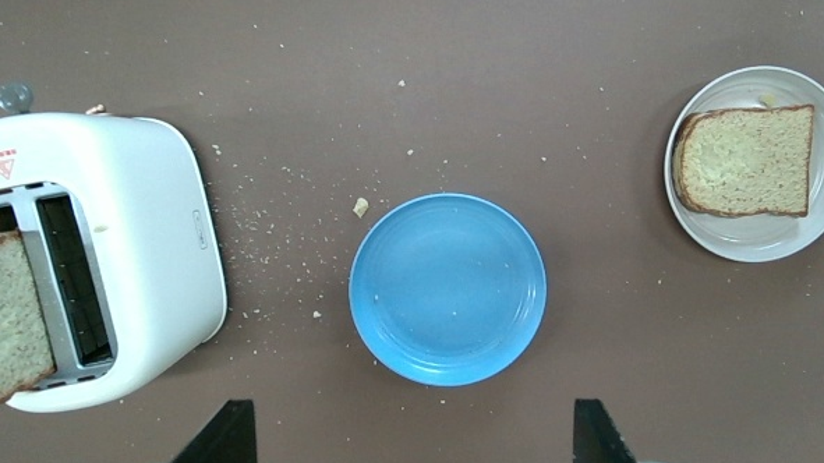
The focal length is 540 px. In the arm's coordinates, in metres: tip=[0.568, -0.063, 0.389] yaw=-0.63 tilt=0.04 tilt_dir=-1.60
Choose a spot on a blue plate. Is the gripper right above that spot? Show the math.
Blue plate: pixel (448, 276)
Where the gripper would land: (431, 221)
Error right in the picture ≈ 0.015 m
Error up in the picture ≈ -0.058 m
Picture right, in the arm's axes = (cos(yaw), sin(yaw)) = (cos(-0.63), sin(-0.63)) = (0.808, -0.589)
Picture up, in the arm's axes = (-sin(yaw), cos(yaw)) = (0.589, 0.808)
Move = error right × picture right + error up × picture up = 0.015 × (0.808, -0.589) + (-0.058) × (0.589, 0.808) = (-0.022, -0.056) m
New position = tip + move = (0.568, -0.063) + (-0.022, -0.056) = (0.546, -0.119) m
Distance to move = √((-0.022)² + (-0.056)²) = 0.060 m
Lined up (within 0.02 m)? 0.060 ≥ 0.02, so no
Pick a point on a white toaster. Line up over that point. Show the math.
White toaster: pixel (103, 190)
Where the gripper would land: (431, 221)
Error right in the picture ≈ -0.233 m
Error up in the picture ≈ 0.052 m
Picture right, in the arm's axes = (cos(yaw), sin(yaw)) = (cos(-0.63), sin(-0.63)) = (0.808, -0.589)
Picture up, in the arm's axes = (-sin(yaw), cos(yaw)) = (0.589, 0.808)
Move = error right × picture right + error up × picture up = -0.233 × (0.808, -0.589) + 0.052 × (0.589, 0.808) = (-0.158, 0.179) m
New position = tip + move = (0.568, -0.063) + (-0.158, 0.179) = (0.410, 0.116) m
Distance to move = √((-0.158)² + 0.179²) = 0.239 m
Lined up before the move (within 0.02 m)? 0.239 ≥ 0.02, so no
